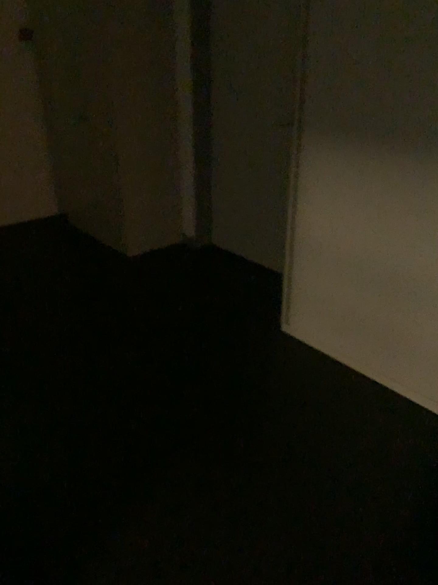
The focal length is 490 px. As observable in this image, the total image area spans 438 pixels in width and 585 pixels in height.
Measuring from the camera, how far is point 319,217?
7.56ft

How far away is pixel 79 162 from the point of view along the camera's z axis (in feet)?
12.7

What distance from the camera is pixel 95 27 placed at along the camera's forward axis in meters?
3.13

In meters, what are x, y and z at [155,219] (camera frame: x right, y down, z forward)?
(-0.48, -0.51, 3.78)

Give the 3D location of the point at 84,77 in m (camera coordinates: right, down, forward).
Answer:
(-0.93, -1.45, 3.42)

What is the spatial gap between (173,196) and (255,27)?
133 cm

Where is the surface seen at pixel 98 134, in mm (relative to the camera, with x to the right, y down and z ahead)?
(-859, -1081, 3520)

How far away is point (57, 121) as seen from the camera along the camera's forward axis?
13.2ft

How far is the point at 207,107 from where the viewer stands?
3.46 metres

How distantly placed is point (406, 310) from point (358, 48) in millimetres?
1071

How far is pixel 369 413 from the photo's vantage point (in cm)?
211

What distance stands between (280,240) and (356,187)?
1265 millimetres

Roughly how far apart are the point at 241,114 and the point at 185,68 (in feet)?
1.76

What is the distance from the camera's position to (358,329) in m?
2.31

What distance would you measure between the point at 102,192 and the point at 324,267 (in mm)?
2027

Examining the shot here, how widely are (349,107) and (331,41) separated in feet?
0.91

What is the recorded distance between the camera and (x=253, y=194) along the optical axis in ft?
11.2

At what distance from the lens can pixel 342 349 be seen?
7.95 ft
